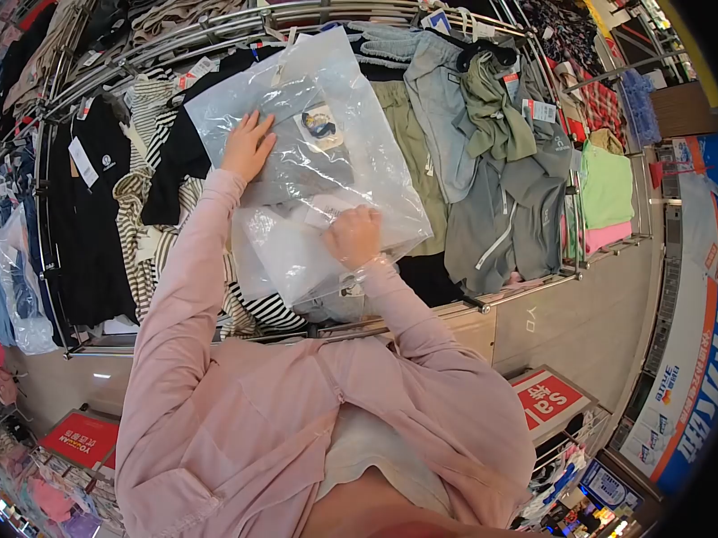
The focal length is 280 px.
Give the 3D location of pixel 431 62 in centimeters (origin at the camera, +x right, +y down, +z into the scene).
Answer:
(17.6, -45.2, 47.0)

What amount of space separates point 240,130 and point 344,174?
7.75 inches

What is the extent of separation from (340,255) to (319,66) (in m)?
0.349

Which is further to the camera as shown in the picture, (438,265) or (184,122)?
(438,265)

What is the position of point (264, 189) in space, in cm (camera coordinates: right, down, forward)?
(-15.2, -13.0, 41.8)

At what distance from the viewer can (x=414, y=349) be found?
43.5 centimetres

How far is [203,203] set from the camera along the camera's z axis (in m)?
0.324

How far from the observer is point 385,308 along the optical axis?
0.468 meters

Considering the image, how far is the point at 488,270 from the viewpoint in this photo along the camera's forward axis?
64.1cm

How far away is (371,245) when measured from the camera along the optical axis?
0.471 m

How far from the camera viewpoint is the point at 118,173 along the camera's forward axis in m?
0.448

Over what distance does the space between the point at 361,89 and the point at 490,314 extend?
1516mm

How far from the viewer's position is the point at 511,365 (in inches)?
67.18

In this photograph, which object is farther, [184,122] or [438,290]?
[438,290]

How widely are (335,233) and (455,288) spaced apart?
1.148 feet

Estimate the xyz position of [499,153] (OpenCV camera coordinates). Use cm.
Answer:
(31.2, -24.1, 50.5)

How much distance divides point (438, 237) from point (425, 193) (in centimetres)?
10.8

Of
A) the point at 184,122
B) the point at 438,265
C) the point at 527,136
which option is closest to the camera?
the point at 184,122

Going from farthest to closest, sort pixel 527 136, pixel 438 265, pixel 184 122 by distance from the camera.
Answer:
pixel 438 265, pixel 527 136, pixel 184 122

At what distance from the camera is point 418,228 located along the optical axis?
1.655 feet

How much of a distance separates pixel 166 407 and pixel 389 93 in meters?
0.642

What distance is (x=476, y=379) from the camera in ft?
0.984

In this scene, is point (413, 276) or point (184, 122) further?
point (413, 276)
